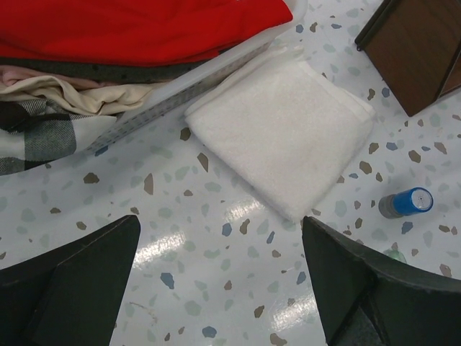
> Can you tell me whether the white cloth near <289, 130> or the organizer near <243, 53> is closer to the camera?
the organizer
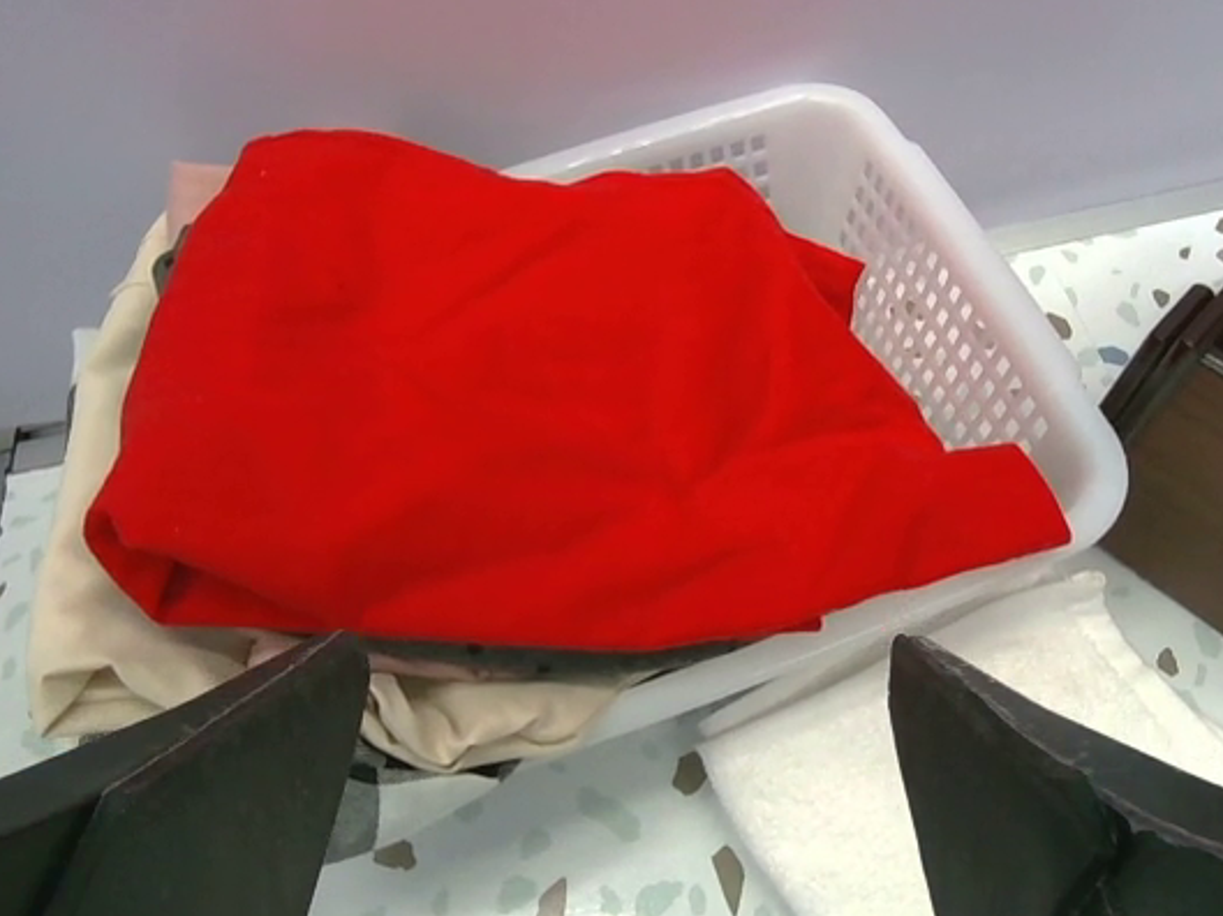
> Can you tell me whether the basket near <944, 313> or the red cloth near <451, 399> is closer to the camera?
the red cloth
